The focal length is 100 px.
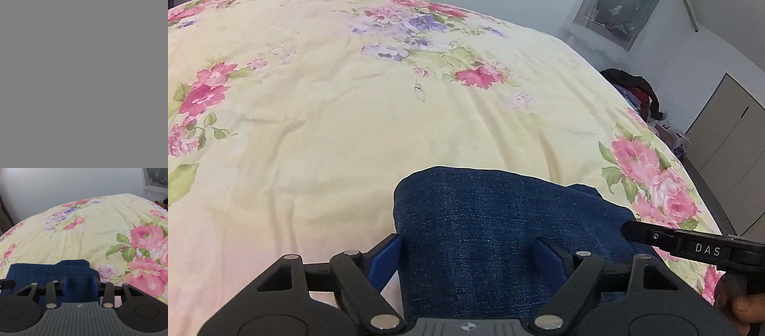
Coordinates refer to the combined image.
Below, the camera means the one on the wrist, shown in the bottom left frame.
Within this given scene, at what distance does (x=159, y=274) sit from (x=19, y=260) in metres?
0.493

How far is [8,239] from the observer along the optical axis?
656mm

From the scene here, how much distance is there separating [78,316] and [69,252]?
0.848 ft

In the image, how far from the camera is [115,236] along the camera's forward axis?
0.959 ft

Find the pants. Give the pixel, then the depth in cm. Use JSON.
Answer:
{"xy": [50, 272], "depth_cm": 15.8}

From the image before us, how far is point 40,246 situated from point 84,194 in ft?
5.503

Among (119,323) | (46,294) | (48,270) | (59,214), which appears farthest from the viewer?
(59,214)

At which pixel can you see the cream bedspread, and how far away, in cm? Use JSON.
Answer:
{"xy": [87, 232], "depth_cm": 34.8}

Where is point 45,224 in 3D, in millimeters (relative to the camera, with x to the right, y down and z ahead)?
(-240, -175, 561)

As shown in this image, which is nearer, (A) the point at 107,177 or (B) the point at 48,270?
(B) the point at 48,270

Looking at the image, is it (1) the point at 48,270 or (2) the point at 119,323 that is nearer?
(2) the point at 119,323

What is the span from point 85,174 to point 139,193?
1186mm

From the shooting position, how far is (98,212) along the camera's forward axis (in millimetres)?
467

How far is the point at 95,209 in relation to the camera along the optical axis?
0.508 meters

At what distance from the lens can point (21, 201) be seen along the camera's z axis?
1673 millimetres

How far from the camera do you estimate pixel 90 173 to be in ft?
4.444

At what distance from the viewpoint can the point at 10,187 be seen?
1.380 m

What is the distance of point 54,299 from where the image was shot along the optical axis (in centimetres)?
6.2

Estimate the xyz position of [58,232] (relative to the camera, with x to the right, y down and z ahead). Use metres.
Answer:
(-0.114, -0.089, 0.420)
